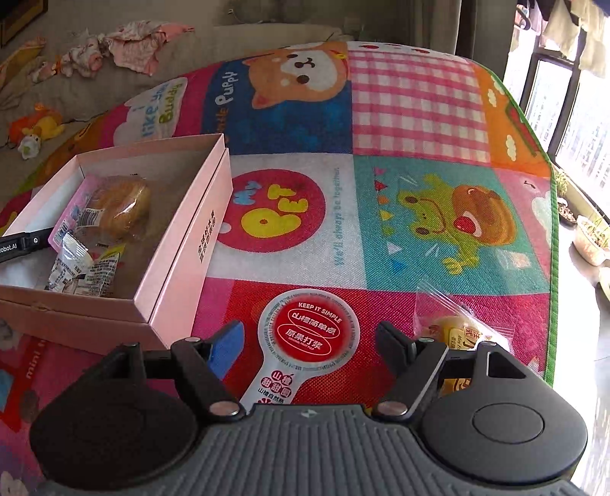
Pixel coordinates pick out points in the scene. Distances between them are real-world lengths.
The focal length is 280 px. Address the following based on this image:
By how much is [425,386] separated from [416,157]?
1.058 ft

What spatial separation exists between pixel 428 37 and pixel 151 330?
873mm

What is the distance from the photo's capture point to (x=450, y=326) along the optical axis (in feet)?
0.487

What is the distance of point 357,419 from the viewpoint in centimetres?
5.3

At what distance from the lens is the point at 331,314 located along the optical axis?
17.7 centimetres

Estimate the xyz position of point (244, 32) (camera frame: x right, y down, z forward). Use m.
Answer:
(-0.221, -0.781, 0.744)

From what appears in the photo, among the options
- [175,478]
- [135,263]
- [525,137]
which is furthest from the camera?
[525,137]

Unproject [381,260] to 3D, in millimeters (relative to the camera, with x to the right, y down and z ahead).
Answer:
(61, 3, 232)

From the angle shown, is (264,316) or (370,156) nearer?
(264,316)

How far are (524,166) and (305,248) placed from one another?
13.83 inches

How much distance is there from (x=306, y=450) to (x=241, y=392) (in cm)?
12.1

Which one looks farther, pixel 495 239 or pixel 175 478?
pixel 495 239

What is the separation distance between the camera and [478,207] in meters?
0.276

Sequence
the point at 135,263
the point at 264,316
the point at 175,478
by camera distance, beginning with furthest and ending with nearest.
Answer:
the point at 135,263
the point at 264,316
the point at 175,478

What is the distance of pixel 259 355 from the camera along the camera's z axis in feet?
0.552

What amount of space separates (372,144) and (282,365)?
28.0 centimetres

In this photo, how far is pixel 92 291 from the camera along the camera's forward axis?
154mm

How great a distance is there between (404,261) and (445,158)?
18.5cm

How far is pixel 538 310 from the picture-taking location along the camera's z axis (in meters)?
0.193

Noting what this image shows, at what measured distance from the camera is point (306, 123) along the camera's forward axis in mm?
327

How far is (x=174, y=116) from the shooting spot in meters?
0.335

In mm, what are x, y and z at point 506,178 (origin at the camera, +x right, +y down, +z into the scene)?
(265, -105, 302)

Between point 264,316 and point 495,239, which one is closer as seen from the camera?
point 264,316
